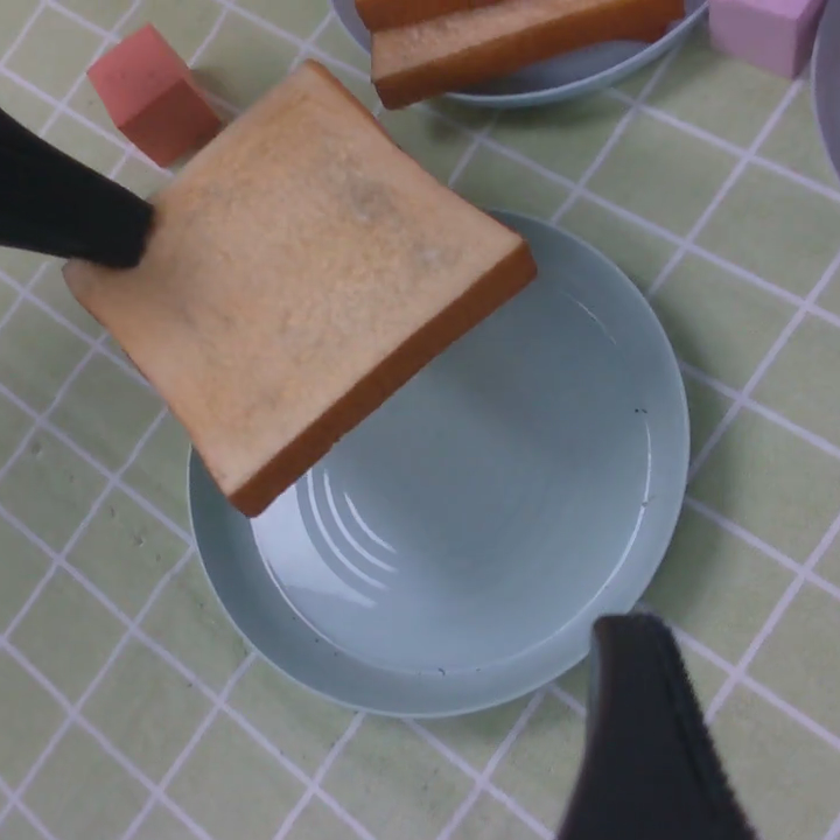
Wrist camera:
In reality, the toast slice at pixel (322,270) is 4.3 inches wide.
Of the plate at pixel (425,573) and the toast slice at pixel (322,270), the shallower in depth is the toast slice.
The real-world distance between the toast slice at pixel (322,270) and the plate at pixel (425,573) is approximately 4.7 inches.
